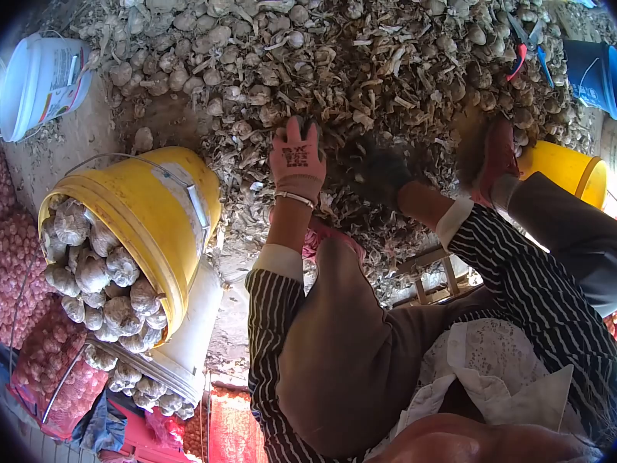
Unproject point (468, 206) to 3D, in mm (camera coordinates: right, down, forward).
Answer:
(230, -35, 285)

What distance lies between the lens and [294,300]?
0.358m

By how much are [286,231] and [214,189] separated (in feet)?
0.702

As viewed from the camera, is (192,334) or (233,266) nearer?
(192,334)

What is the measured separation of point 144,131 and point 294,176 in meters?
0.376

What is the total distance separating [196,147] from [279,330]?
16.05 inches

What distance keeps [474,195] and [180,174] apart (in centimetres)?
64.6

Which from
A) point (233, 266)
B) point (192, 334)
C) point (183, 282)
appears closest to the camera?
point (183, 282)

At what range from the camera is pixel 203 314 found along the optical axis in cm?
52.5

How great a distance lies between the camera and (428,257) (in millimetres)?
621

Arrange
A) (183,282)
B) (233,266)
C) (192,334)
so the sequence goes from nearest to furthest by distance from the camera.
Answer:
(183,282) < (192,334) < (233,266)

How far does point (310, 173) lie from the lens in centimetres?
37.3

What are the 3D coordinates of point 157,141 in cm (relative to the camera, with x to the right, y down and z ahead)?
(-35.2, -20.7, 43.9)

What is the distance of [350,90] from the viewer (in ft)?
1.301

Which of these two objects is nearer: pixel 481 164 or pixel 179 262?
pixel 179 262

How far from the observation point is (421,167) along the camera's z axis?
47.7cm

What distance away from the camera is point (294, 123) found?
0.367 meters

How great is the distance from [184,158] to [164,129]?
12.5 centimetres

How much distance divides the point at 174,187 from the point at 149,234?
13.1 cm

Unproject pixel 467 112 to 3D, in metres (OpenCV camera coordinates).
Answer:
(0.369, -0.279, 0.407)

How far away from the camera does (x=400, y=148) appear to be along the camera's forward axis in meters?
0.469

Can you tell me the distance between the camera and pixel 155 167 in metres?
0.312
